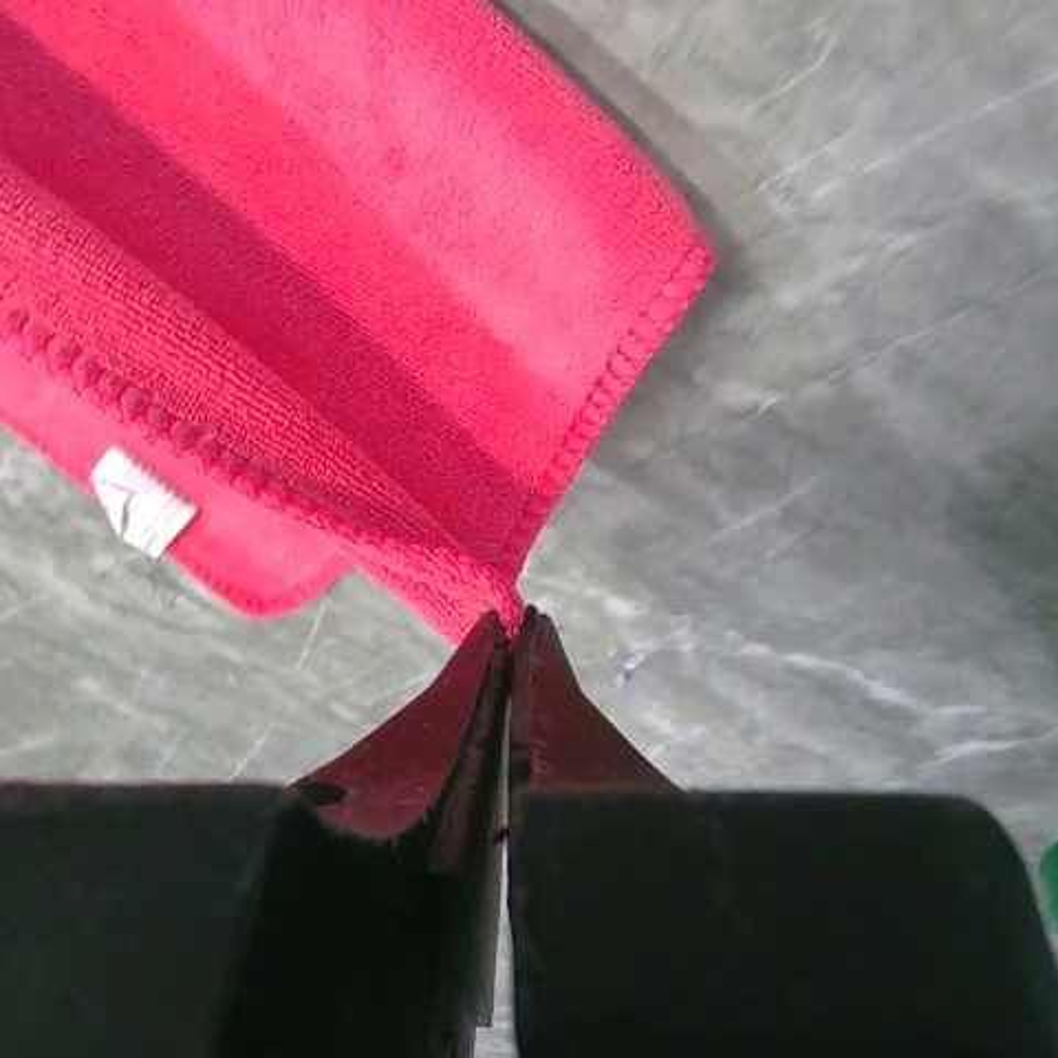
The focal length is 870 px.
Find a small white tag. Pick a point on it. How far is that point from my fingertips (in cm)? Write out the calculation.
Where the fingertips would meet: pixel (515, 632), depth ≈ 14.9 cm
Small white tag: pixel (148, 516), depth ≈ 21.7 cm
Ahead = object depth - fingertip depth = 21.7 - 14.9 = 6.8 cm
Right of the fingertips ≈ -9.5 cm
Down from the fingertips ≈ -2.0 cm
Distance = √(ahead² + right² + down²) = √(6.8² + (-9.5)² + (-2.0)²) = 11.9 cm
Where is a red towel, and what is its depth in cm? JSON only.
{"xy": [320, 254], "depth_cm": 15.6}
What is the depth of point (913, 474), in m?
0.18
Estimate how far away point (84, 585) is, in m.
0.25
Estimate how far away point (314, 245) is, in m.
0.15
